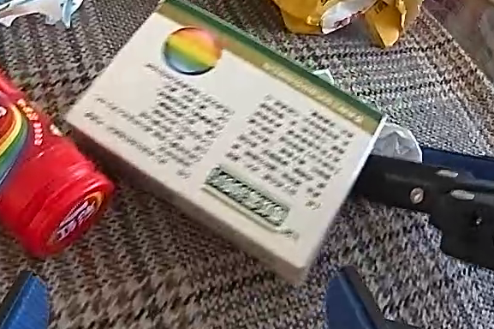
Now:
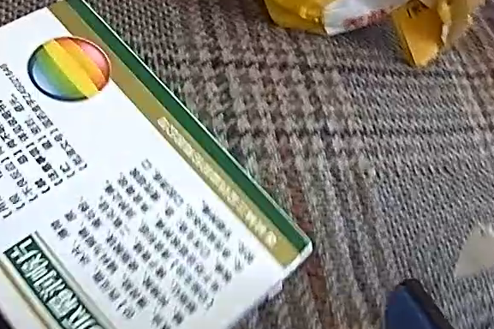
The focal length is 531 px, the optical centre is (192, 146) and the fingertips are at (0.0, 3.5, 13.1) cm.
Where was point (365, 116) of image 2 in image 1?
[361, 83]
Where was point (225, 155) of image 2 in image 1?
[315, 76]
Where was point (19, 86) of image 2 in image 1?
[166, 74]
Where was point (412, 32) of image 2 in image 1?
[380, 24]
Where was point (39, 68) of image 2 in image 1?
[172, 57]
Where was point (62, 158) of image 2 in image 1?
[216, 112]
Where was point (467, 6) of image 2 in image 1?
out of view
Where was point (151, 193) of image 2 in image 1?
[278, 114]
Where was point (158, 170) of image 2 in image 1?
[276, 99]
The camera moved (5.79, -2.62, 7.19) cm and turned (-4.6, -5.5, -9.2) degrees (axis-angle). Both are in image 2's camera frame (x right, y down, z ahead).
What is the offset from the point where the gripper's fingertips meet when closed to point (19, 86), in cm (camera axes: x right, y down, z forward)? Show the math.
In image 1: (166, 74)
Lens distortion: small
Without the rotation = (166, 74) rotated by (4.6, 5.5, 9.2) degrees = (232, 31)
Parallax in x = 232 - 19 = 213 px
Pixels from centre = 232 - 192 = 40 px
Depth = (focal length · move right - pixels from centre · move ahead) / parallax = (531 · 5.79 - 40 · 7.19) / 213 = (3074.49 - 287.6) / 213 = 2786.89 / 213 = 13.1 cm
Right of the camera ≈ -4.5 cm
Down from the camera ≈ -1.5 cm
Offset = (right, down, depth) - fingertips = (-4.5, -1.5, 13.1) - (0.0, 3.5, 13.1) = (-4.5, -5.0, 0.0) cm
Is that point where the fingertips would close? no
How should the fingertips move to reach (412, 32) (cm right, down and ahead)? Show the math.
In image 1: (380, 24)
Lens distortion: large, but it mostly cancels out here
Without the rotation = (380, 24) rotated by (4.6, 5.5, 9.2) degrees = (466, 10)
Parallax in x = 466 - 412 = 54 px
Pixels from centre = 466 - 192 = 274 px
Depth = (focal length · move right - pixels from centre · move ahead) / parallax = (531 · 5.79 - 274 · 7.19) / 54 = (3074.49 - 1970.06) / 54 = 1104.43 / 54 = 20.5 cm
Right of the camera ≈ 9.2 cm
Down from the camera ≈ -4.7 cm
Offset = (right, down, depth) - fingertips = (9.2, -4.7, 20.5) - (0.0, 3.5, 13.1) = (9.2, -8.2, 7.4) cm
Is that point where the fingertips would close? no
